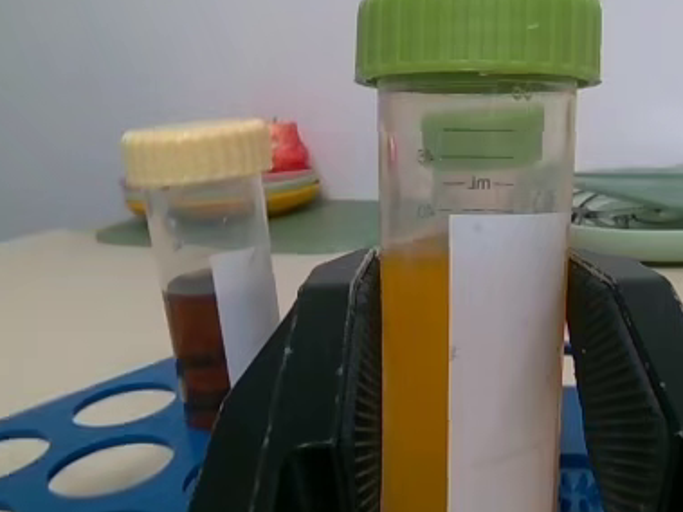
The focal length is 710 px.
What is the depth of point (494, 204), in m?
0.094
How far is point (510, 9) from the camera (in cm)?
8.5
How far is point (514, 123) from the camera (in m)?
0.093
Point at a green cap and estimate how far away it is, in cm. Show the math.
Pixel: (438, 24)
Opposite edges: (358, 29), (601, 31)
Size in pixels = sqrt((601 - 358)**2 + (31 - 29)**2) = 243 px
Actual size ~ 3.2 cm
Distance from the camera = focal length * actual size / size in pixels = 710 * 3.2 / 243 = 9.3 cm
